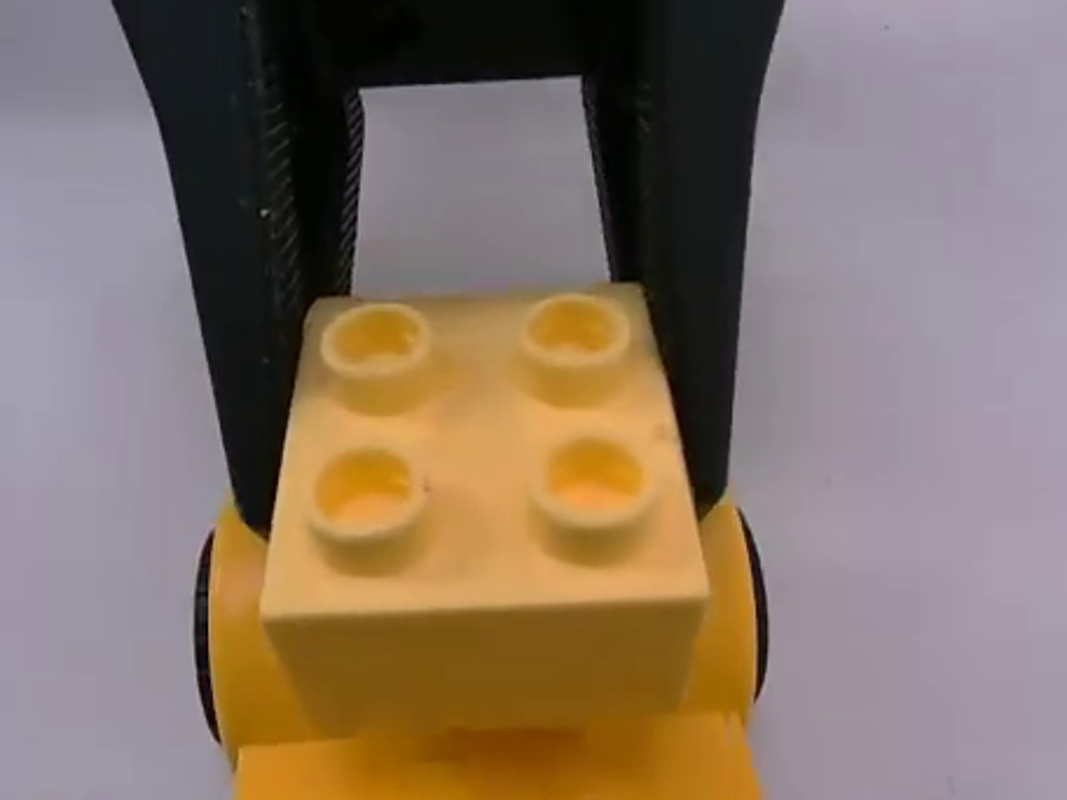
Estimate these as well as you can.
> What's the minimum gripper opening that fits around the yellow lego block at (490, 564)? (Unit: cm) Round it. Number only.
3
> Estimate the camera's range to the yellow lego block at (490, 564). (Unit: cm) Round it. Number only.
7
